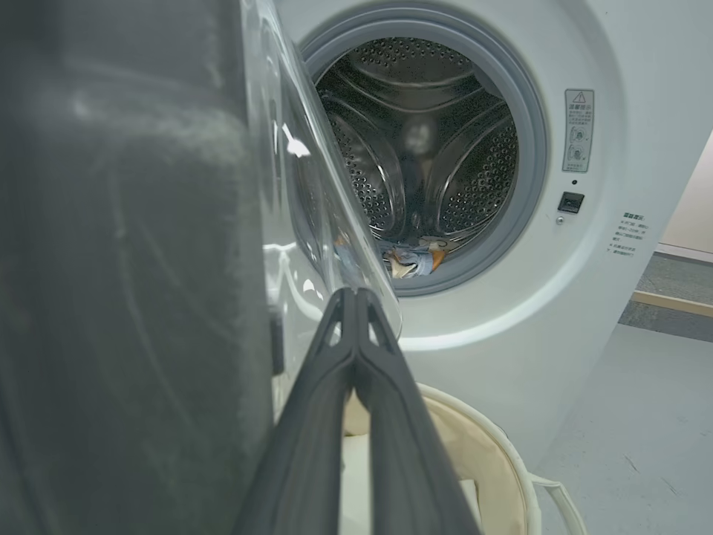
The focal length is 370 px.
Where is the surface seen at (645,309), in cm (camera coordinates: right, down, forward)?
(87.1, 12.8, 105.5)

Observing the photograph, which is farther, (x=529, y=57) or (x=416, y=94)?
(x=416, y=94)

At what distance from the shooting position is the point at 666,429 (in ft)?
2.459

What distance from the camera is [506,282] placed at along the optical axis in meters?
0.462

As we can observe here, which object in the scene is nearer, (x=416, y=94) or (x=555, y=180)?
(x=555, y=180)

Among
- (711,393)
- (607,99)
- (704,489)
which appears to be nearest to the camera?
(607,99)

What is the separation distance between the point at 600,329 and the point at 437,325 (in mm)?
203

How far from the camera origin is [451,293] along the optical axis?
0.493 m

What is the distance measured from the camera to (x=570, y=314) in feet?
1.431

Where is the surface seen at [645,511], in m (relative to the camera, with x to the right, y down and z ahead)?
(0.496, 0.421, 0.593)

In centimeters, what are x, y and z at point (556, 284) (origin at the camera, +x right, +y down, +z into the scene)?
(24.2, 2.0, 43.1)

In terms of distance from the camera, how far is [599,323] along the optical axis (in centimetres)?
43.2

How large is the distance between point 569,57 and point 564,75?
16 mm

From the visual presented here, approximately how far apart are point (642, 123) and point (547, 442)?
1.496 feet

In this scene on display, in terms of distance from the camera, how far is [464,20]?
0.345 m

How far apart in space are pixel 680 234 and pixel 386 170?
1.274 m

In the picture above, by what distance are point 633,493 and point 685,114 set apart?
65.3 cm

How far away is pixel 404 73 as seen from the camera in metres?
0.677

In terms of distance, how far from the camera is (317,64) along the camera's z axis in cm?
39.3

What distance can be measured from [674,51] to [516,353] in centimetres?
36.5

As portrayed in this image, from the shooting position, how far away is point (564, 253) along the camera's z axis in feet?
1.382

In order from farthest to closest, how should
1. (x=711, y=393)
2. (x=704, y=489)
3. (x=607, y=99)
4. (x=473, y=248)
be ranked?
(x=711, y=393) > (x=704, y=489) > (x=473, y=248) > (x=607, y=99)

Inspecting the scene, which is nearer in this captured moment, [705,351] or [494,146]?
[494,146]
